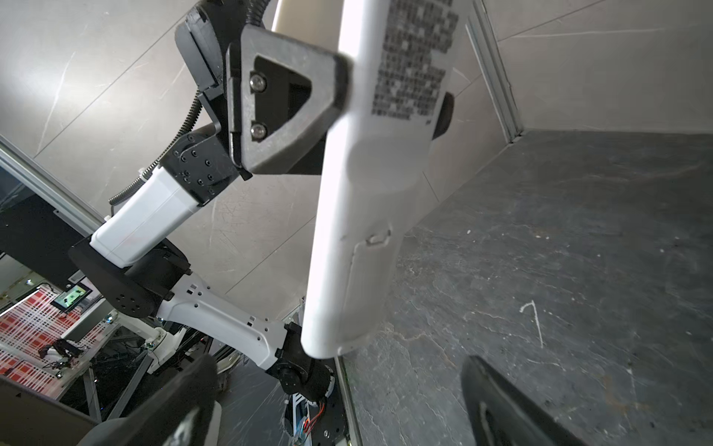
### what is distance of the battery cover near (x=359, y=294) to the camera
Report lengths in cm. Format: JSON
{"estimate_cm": 12.6}

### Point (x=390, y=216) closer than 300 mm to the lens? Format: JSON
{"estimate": true}

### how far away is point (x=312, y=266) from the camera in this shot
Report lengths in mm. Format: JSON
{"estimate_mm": 124}

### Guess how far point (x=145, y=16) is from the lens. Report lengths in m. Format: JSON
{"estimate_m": 0.543}

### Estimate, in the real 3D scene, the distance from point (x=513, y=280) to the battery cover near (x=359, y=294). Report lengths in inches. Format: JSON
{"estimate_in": 16.1}

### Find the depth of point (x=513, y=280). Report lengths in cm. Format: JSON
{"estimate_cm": 41.9}

